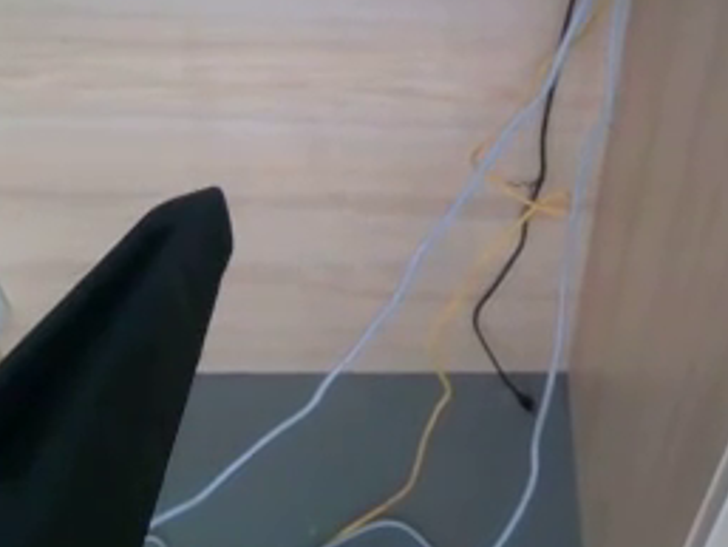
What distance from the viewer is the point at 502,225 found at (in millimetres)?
1038

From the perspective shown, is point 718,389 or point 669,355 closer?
point 718,389

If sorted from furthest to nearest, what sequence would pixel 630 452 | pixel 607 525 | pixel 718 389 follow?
pixel 607 525, pixel 630 452, pixel 718 389

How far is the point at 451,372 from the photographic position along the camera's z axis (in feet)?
4.045

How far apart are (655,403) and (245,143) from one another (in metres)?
0.511

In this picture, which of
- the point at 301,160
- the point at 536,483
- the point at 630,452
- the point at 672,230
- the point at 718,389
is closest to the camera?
the point at 718,389

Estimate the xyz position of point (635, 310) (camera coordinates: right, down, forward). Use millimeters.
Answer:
(232, 34, 774)

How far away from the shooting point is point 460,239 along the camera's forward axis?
1.061 metres

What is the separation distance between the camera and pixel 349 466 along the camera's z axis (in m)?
1.166

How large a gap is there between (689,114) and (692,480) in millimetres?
248

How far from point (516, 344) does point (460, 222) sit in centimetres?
22.8

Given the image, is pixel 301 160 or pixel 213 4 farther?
pixel 301 160

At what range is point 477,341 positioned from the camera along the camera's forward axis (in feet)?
3.904

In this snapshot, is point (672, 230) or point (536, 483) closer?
point (672, 230)

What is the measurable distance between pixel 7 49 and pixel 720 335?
0.722 metres

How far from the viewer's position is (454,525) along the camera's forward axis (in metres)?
1.106

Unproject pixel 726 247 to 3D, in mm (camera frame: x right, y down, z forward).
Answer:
(216, -13, 532)

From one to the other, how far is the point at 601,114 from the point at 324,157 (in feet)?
0.958

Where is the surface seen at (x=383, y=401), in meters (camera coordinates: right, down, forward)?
(0.029, 0.167, 1.211)

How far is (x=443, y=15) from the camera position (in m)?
0.857

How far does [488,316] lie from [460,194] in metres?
0.204

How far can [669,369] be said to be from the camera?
66.2 cm

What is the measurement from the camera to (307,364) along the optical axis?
49.37 inches
